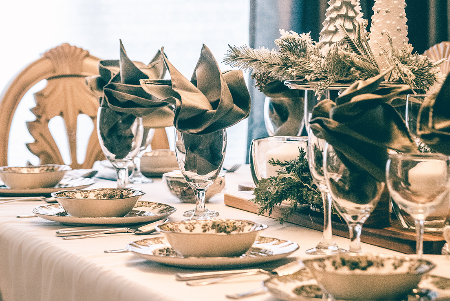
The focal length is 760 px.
[request] length the dinner plate seen at (246, 259) please
[reply] It comes to about 0.26 metres.
[request] Depth reading at the artificial garland seen at (332, 61)?
[reply] 1.32 metres from the camera.
[request] How broad is the folded cloth napkin seen at (202, 107)?
[reply] It's about 0.19 metres across.
[request] How much does the stemmed glass seen at (325, 195) measure along its longest side?
[reply] Somewhere around 0.20 metres.
[request] How long is the artificial garland seen at (332, 61), as best you can tell?
[reply] I'd say 0.39 metres.
[request] For this photo, is the folded cloth napkin seen at (202, 107) or the dinner plate seen at (246, 259) closer to the camera?
[reply] The nearer one is the dinner plate.
[request] In the actual world, the artificial garland seen at (332, 61) is how far from the stemmed glass seen at (325, 195)?
[reply] Looks like 0.24 metres.
